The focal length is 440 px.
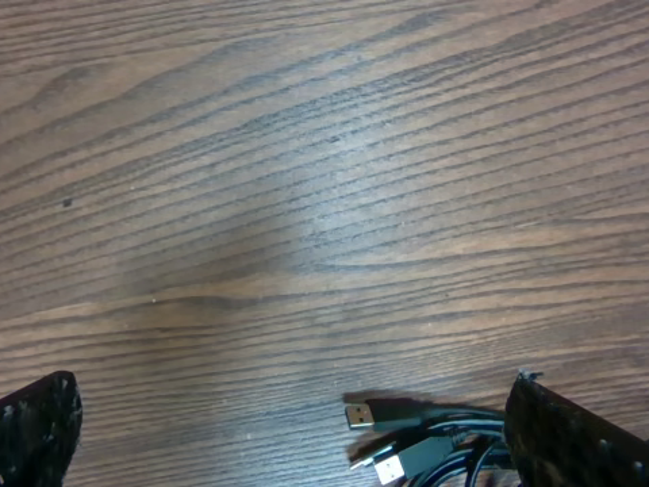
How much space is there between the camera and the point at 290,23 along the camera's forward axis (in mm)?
225

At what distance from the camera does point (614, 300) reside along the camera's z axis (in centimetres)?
24.8

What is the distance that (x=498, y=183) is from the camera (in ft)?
0.784

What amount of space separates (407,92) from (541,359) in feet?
0.529

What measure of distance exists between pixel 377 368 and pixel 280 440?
0.211 ft

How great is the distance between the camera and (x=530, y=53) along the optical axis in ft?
0.781

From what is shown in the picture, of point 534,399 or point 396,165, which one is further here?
point 396,165

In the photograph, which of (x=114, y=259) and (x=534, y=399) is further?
(x=114, y=259)

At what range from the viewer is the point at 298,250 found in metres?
0.230

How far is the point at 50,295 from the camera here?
218 mm

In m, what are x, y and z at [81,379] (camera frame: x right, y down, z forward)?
(-0.126, 0.071, 0.221)

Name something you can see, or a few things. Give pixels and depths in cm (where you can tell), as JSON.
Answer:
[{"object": "cords", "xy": [448, 453]}, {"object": "plugs", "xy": [373, 414], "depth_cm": 23.6}]

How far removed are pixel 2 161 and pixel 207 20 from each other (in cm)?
12.7

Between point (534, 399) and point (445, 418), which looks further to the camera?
point (445, 418)

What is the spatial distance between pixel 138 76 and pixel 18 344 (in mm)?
151

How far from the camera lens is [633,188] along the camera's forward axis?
247 millimetres

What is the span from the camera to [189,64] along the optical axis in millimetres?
221

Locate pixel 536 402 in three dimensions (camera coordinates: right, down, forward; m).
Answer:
(0.041, 0.031, 0.088)
